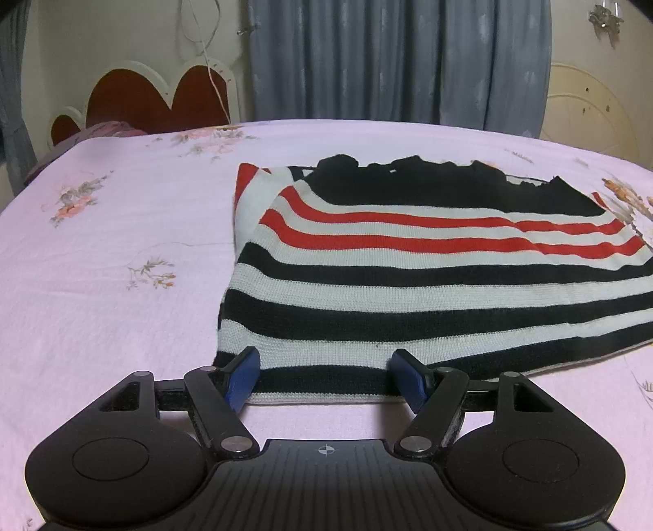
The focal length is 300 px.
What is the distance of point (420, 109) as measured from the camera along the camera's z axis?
1.348m

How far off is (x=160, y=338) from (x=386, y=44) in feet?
5.370

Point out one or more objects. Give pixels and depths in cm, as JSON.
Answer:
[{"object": "pink bed", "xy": [102, 266], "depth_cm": 22.1}, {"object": "striped sweater", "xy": [408, 286], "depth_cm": 18.9}]

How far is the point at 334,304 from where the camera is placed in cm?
18.0

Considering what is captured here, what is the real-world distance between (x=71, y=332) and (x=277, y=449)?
0.686ft

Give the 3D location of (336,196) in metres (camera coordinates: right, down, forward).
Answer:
(0.008, -0.078, 0.274)

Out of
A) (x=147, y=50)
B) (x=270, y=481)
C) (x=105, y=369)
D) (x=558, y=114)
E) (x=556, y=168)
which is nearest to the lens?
(x=270, y=481)

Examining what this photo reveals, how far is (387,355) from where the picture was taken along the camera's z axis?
15.8 centimetres

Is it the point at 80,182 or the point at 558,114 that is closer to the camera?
the point at 80,182

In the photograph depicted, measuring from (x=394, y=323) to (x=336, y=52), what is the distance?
5.105 ft

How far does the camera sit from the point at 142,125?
53.16 inches

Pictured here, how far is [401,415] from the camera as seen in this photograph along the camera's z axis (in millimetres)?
138

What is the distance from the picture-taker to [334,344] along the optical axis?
0.163 meters

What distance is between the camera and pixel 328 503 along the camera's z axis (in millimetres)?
45

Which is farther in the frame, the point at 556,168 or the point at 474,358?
the point at 556,168

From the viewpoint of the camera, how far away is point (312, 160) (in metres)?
0.373

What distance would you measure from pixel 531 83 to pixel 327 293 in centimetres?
178.4

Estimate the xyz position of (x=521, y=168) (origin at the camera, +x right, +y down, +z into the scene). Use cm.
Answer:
(31.5, -18.3, 39.7)
